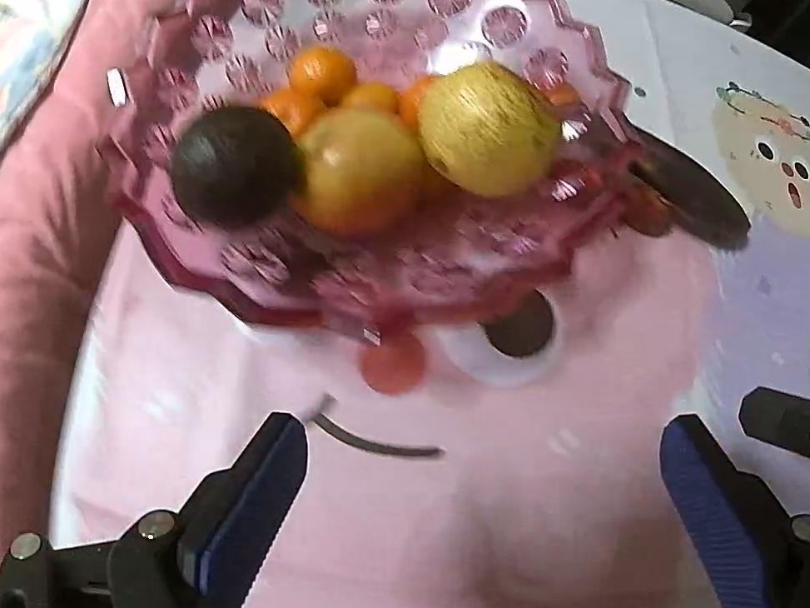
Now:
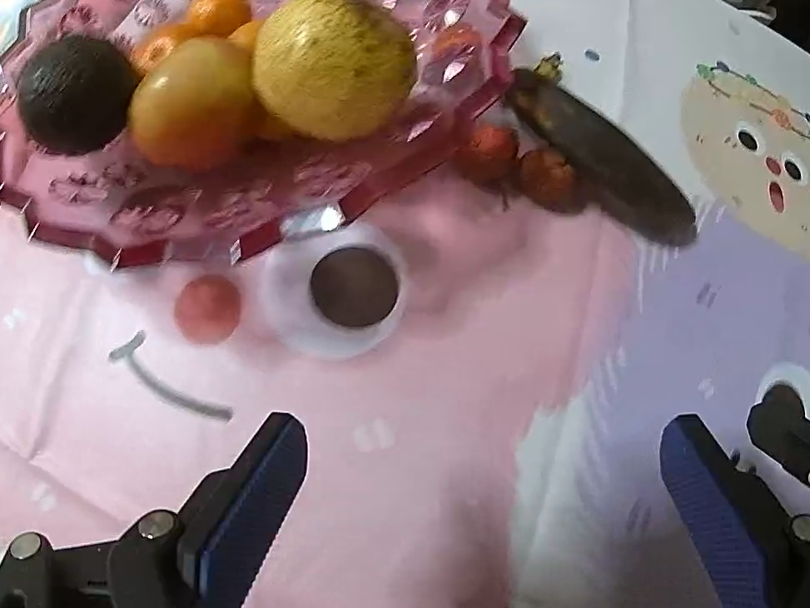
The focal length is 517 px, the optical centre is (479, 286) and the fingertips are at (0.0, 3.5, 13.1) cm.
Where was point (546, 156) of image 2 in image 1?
[647, 192]
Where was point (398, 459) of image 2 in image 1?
[585, 456]
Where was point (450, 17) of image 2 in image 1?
[551, 77]
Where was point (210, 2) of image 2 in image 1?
[318, 64]
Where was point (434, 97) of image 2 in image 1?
[568, 154]
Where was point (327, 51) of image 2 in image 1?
[512, 125]
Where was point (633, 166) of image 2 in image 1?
[707, 192]
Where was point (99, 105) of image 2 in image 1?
[271, 179]
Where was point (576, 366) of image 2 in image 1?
[692, 358]
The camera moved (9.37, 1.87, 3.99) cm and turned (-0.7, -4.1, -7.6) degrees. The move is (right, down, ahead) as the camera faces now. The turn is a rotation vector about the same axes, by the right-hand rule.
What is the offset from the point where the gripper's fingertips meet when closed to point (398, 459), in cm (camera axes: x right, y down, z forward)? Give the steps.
In image 1: (585, 456)
Lens distortion: small
With the camera's turn undone = (585, 456) rotated by (0.7, 4.1, 7.6) degrees = (600, 467)
Disparity in x = 600 - 398 = 202 px
Pixels from centre = 600 - 479 = 121 px
Depth = (focal length * move right - pixels from centre * move ahead) / disparity = (517 * 9.37 - 121 * 3.99) / 202 = (4844.29 - 482.79) / 202 = 4361.5 / 202 = 21.6 cm
Right of the camera ≈ -3.6 cm
Down from the camera ≈ 7.6 cm
From the fingertips = (right, down, depth) - fingertips = (-3.6, 7.6, 21.6) - (0.0, 3.5, 13.1) = (-3.6, 4.1, 8.5) cm
Between the fingers? no
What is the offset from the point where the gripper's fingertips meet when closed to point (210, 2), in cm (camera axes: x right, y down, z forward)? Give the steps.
In image 1: (318, 64)
Lens distortion: too large to triangulate
Depth ≈ 22.3 cm
Right of the camera ≈ -14.8 cm
Down from the camera ≈ -15.6 cm
From the fingertips = (right, down, depth) - fingertips = (-14.8, -15.6, 22.3) - (0.0, 3.5, 13.1) = (-14.8, -19.1, 9.2) cm
Between the fingers? no
